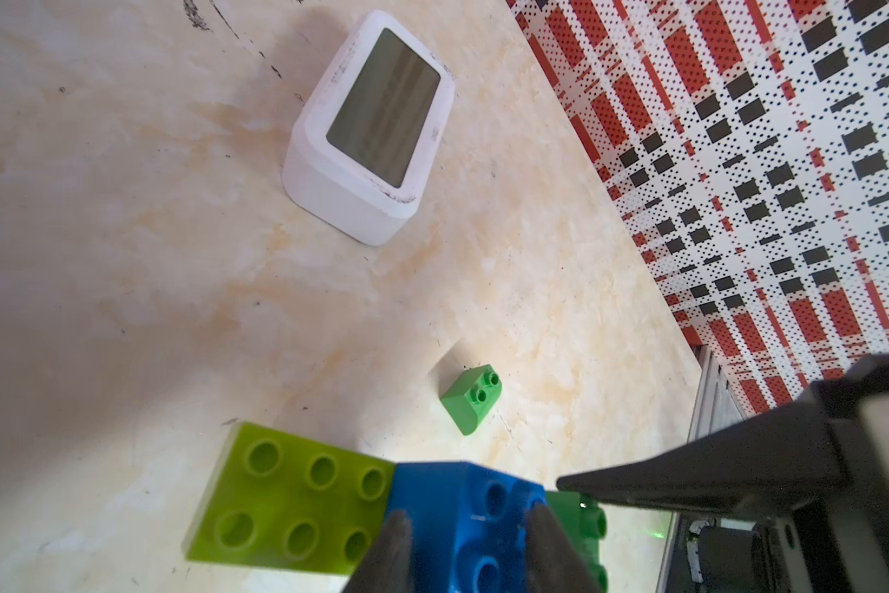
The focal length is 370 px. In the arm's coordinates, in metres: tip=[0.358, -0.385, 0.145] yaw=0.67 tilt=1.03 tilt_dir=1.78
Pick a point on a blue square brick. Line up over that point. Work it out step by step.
Blue square brick: at (463, 541)
Going straight down, the gripper lands at: (465, 527)
Gap right in the image ≈ -0.004 m
Gap up in the image ≈ -0.002 m
Image right, in the arm's axes = (cos(yaw), sin(yaw)) = (cos(0.67), sin(0.67)) = (0.784, 0.621)
Image up, in the arm's axes = (-sin(yaw), cos(yaw)) = (-0.621, 0.784)
Move = gap right · image right + gap up · image up = -0.004 · (0.784, 0.621) + (-0.002) · (-0.621, 0.784) = (-0.002, -0.004) m
Goal = tip + move = (0.358, -0.385) + (-0.002, -0.004) = (0.356, -0.389) m
Distance to move = √((-0.002)² + (-0.004)²) = 0.004 m
Lined up before moving (within 0.02 m)? 0.004 < 0.02, so yes
